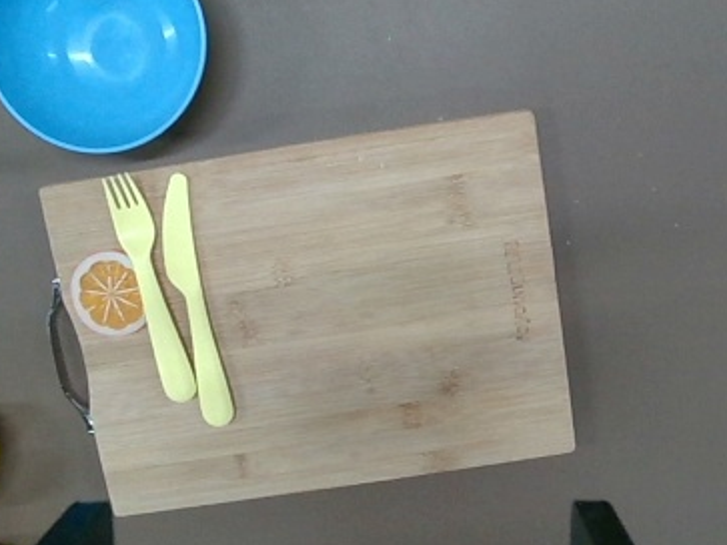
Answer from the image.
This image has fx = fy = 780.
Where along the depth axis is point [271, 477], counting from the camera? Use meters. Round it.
Somewhere near 0.55 m.

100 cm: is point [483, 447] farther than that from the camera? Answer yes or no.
no

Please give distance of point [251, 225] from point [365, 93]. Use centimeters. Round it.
It's about 12 cm.

